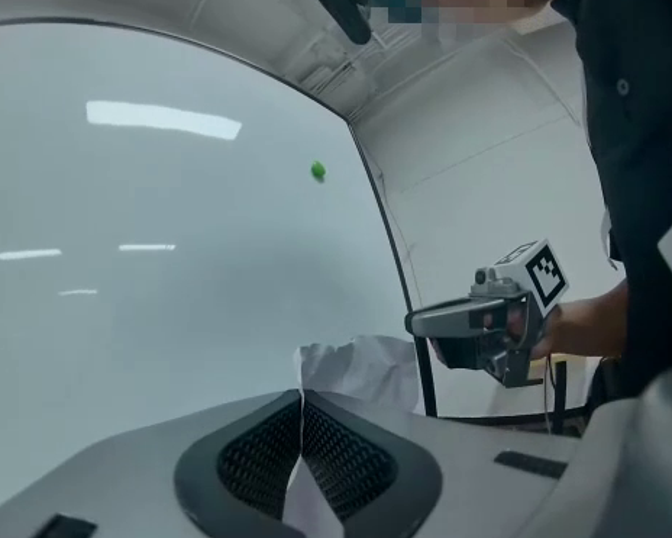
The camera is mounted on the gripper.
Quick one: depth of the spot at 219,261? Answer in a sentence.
The distance between the lens and the spot at 219,261 is 18.9 centimeters.
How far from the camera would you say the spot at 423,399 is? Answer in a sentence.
Seen from the camera, the spot at 423,399 lies at a depth of 43.0 centimeters.
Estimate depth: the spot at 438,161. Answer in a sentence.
The camera depth at the spot at 438,161 is 180.4 centimeters.
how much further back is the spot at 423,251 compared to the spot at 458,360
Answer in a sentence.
Along the optical axis, the spot at 423,251 is offset behind the spot at 458,360 by 166.4 centimeters.
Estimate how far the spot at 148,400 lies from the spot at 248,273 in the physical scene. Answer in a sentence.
distance from the spot at 248,273 to the spot at 148,400 is roughly 14.6 centimeters
